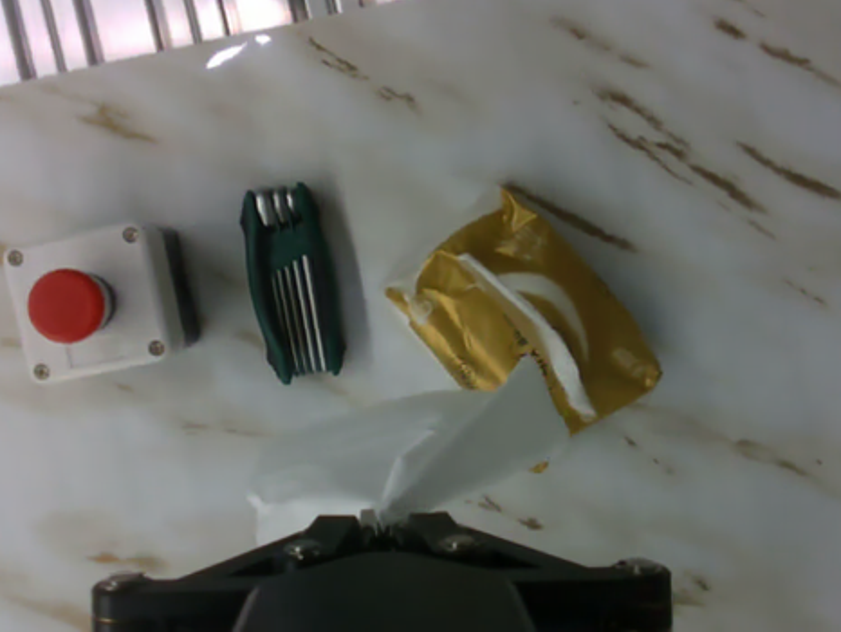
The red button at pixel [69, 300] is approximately 3.6 cm in width.
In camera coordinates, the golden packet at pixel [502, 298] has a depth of 41.5 cm.
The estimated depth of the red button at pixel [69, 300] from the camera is 37.6 cm.
